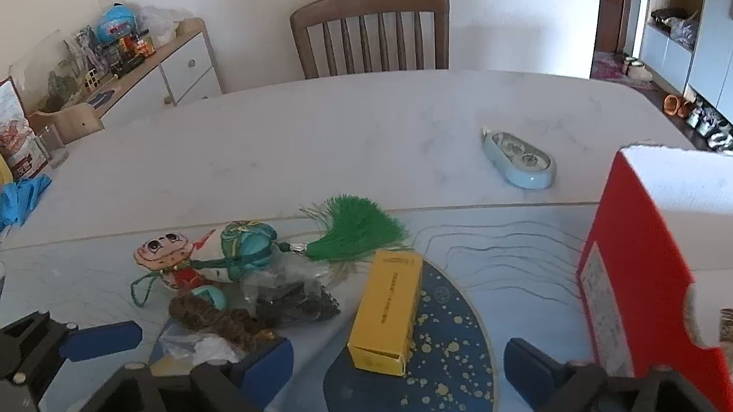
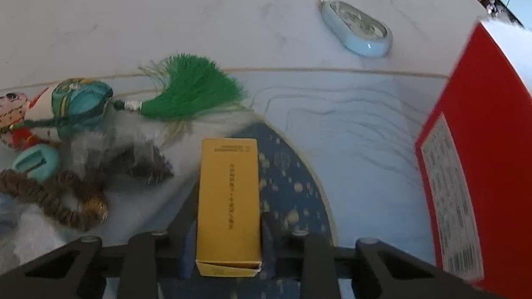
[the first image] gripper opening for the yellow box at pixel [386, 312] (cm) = 3
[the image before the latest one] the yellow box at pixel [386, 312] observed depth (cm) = 22
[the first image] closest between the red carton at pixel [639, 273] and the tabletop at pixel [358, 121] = red carton
